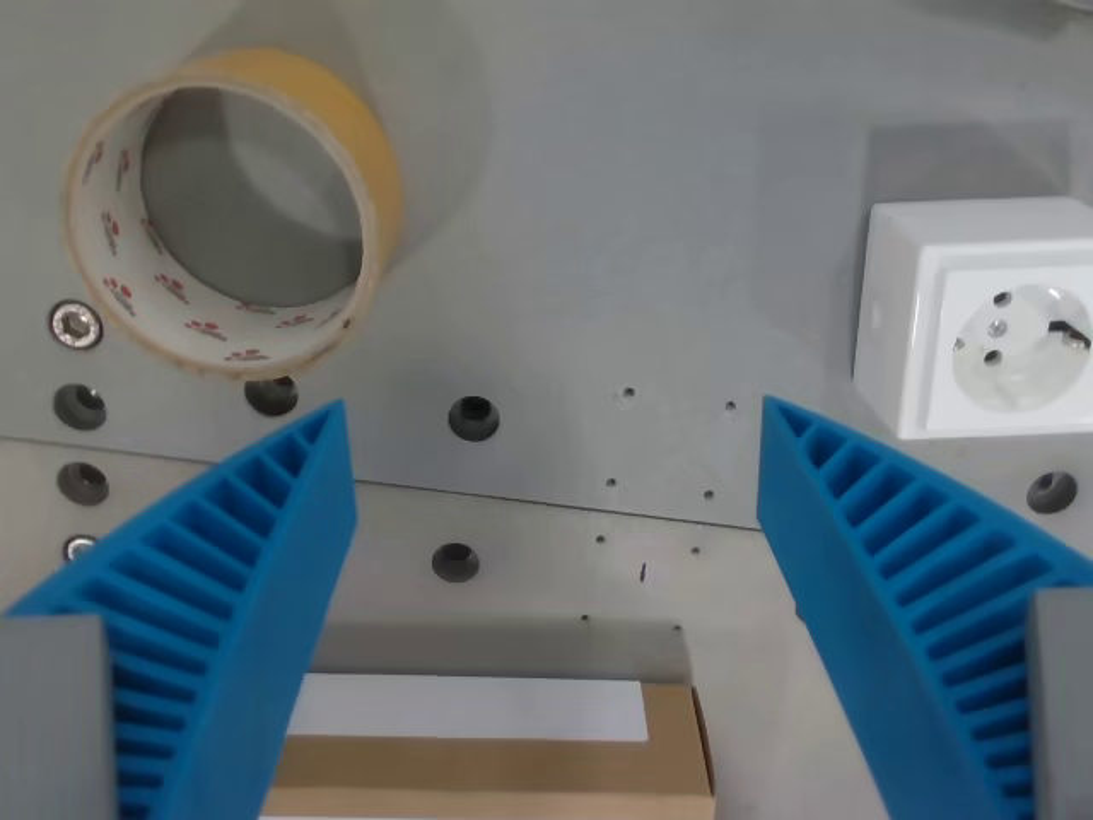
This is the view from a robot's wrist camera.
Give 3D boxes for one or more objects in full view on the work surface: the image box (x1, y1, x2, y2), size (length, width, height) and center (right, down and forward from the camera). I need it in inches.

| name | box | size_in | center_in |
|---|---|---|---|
| yellow tape roll | [63, 48, 403, 379] | [3.4, 3.2, 2.0] | [-3.4, -2.3, 12.0] |

